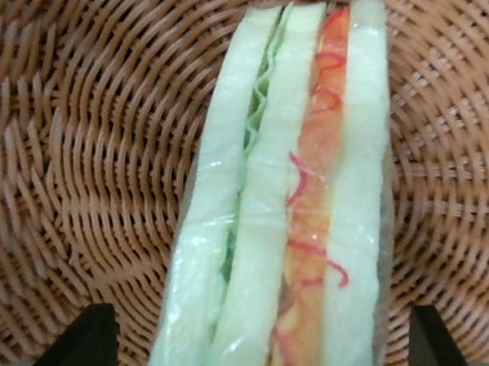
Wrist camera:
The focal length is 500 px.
1. What is the forward (approach-axis) distance from the jaw tips to the reddish-brown wicker basket at [44, 93]?
0.045 m
2. left or right of the gripper, the reddish-brown wicker basket at [44, 93]?
left
3. Break down the path from the hand to the sandwich at [287, 262] into its three gripper-frame parts.
right: 0.008 m / up: 0.034 m / back: 0.041 m
4. In its own camera frame, must the tool tip rise or drop to point straight at the reddish-brown wicker basket at [44, 93]?
up
